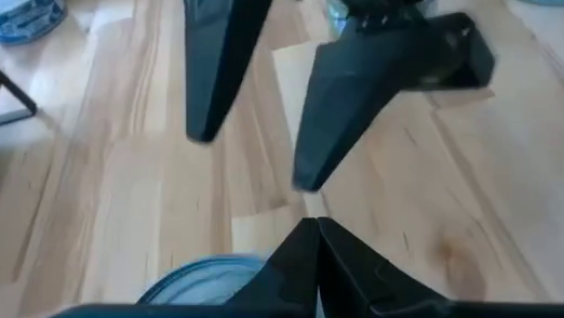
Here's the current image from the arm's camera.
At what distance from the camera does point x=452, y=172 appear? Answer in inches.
7.6 in.
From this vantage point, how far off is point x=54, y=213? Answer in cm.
23.0 cm.
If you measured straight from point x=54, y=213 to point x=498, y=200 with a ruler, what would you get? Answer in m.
0.269 m.
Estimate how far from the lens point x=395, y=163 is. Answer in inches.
8.0 in.
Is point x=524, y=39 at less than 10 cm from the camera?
No.
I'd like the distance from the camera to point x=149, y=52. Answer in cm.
32.4 cm.
